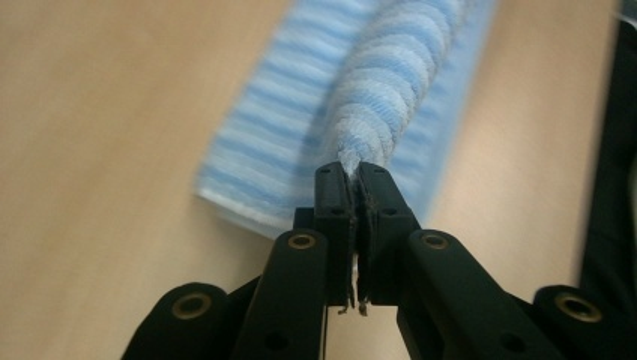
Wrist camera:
Question: Would you say the spot at column 233, row 219 lies more than 30 centimetres from where the camera is? Write 1 for yes and 0 for no.
Answer: 0

Question: For this image, determine the depth of the spot at column 430, row 191.
Answer: ~18.8 centimetres

Question: what depth is the cloth @ column 350, row 161 at
Answer: ~12.1 centimetres

Question: What distance separates the spot at column 567, row 276 from the camera?
Answer: ~17.5 centimetres

Question: Which would the camera see as farther away: the spot at column 490, row 215 or the spot at column 81, row 54?
Answer: the spot at column 81, row 54

Question: Quick one: depth of the spot at column 607, row 30?
Answer: ~21.2 centimetres

